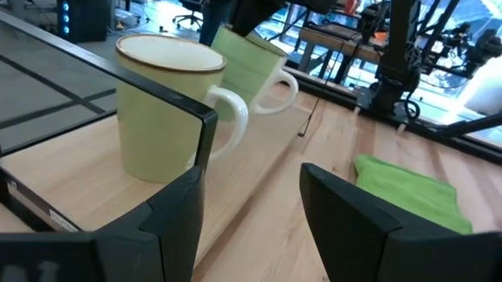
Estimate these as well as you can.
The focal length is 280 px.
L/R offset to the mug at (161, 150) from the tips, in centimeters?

Probably 6.7 centimeters left.

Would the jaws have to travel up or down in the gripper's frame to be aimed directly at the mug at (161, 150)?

Move down.

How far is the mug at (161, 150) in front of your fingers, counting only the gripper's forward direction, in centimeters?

About 13.3 centimeters, forward only.

